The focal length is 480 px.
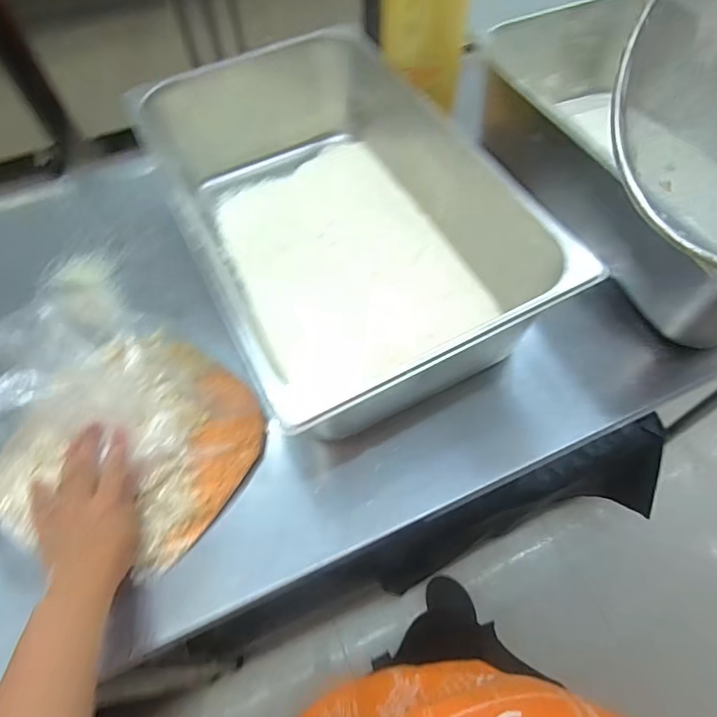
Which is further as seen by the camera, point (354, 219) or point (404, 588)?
point (404, 588)

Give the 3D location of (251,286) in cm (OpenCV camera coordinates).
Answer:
(-14.0, -9.4, 63.1)

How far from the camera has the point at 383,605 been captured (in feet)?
3.894

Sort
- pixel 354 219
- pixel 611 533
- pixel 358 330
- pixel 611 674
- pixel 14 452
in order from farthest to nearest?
1. pixel 611 533
2. pixel 611 674
3. pixel 354 219
4. pixel 358 330
5. pixel 14 452

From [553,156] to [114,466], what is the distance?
0.628m

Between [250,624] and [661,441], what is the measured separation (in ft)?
3.459

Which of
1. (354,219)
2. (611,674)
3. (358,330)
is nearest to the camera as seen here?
(358,330)

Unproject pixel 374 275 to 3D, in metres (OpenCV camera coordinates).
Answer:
(0.022, -0.110, 0.633)

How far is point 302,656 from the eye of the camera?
1.153 metres

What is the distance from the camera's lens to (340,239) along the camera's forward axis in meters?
0.671

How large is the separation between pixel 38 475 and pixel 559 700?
46.9 centimetres

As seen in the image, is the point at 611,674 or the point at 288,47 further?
the point at 611,674

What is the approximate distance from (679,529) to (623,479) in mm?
149

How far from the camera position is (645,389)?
59.3 cm

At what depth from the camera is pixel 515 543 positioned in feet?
4.350

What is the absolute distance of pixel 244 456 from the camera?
0.504 metres

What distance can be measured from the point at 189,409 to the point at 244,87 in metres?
0.466

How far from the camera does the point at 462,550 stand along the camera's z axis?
115.3cm

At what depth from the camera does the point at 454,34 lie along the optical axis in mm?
602

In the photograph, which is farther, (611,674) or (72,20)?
(72,20)

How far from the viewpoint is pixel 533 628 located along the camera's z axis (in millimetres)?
1143

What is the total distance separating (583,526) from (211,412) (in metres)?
1.117

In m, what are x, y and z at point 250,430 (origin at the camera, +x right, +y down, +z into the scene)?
(-0.115, 0.077, 0.513)
